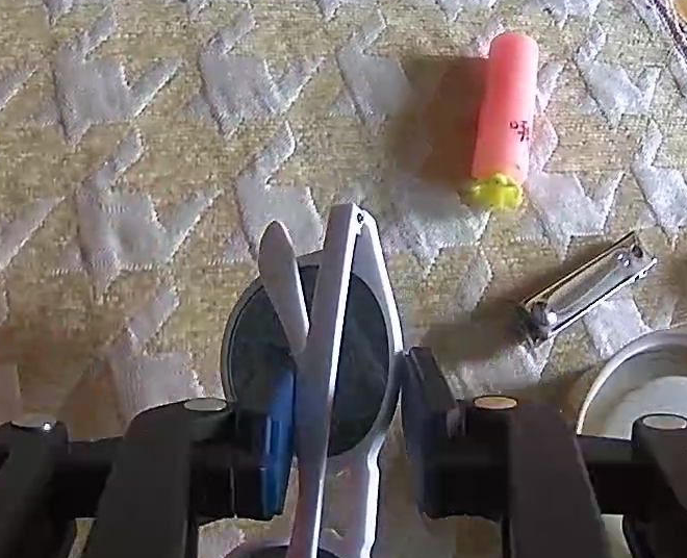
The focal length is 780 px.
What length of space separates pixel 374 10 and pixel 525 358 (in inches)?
4.81

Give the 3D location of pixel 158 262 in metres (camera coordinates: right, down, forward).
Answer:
(-0.047, -0.004, 0.196)

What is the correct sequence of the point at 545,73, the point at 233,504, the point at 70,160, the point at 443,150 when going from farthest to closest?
the point at 545,73
the point at 443,150
the point at 70,160
the point at 233,504

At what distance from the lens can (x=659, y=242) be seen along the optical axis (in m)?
0.236

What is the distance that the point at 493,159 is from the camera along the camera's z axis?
21.6cm

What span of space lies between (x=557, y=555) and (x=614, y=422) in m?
0.137

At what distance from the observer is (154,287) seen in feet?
0.635

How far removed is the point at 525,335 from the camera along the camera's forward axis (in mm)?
212

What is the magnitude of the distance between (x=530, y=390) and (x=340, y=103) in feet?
0.327

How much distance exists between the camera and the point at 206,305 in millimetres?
195

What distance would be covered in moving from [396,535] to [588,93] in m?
0.161

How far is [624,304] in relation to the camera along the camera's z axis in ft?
0.734

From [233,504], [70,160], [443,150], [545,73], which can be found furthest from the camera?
[545,73]

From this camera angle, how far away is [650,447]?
0.089 meters

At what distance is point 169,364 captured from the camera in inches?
7.37

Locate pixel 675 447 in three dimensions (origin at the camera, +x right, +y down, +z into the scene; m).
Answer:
(0.040, 0.021, 0.087)

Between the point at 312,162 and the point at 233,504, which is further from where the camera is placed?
the point at 312,162

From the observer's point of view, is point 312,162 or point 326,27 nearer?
point 312,162

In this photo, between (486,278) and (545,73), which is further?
(545,73)

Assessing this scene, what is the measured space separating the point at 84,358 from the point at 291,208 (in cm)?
6.9

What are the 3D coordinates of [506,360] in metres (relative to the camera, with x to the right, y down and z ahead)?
(0.044, 0.023, 0.208)

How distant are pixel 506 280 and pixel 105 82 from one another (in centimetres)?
12.8

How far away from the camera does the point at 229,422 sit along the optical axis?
10.1cm
